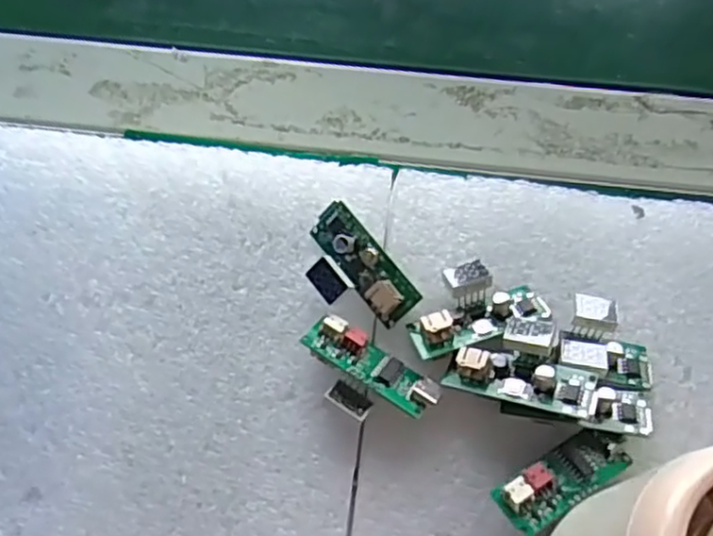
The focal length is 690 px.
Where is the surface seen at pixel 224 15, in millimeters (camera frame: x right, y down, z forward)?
(-55, -105, 287)

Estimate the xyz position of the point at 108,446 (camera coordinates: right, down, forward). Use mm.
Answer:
(-68, 49, 189)

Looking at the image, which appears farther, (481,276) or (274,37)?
(274,37)

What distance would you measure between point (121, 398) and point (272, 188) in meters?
0.08

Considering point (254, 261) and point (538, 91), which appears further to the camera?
point (538, 91)

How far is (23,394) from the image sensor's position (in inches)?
7.69

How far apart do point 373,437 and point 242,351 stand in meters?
0.04

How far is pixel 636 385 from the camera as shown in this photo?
7.41 inches

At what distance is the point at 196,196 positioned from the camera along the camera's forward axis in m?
0.21

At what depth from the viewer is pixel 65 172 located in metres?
0.22

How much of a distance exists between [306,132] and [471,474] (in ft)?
0.46

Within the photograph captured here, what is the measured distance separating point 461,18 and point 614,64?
64 mm

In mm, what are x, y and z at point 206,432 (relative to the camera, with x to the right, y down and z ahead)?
(-42, 46, 190)

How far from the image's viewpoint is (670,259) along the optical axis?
0.675 ft

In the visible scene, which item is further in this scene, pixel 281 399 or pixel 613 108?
pixel 613 108

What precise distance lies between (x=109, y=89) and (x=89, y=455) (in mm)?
145

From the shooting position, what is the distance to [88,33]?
27.9 cm

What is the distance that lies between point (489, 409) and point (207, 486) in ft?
0.26

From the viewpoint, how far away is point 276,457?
188 mm

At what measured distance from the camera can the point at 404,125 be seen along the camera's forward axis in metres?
0.26

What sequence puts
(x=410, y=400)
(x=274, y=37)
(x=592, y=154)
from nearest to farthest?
(x=410, y=400) → (x=592, y=154) → (x=274, y=37)

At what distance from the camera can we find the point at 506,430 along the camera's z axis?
18.8cm

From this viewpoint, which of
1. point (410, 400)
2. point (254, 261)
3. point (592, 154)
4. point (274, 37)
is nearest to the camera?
point (410, 400)
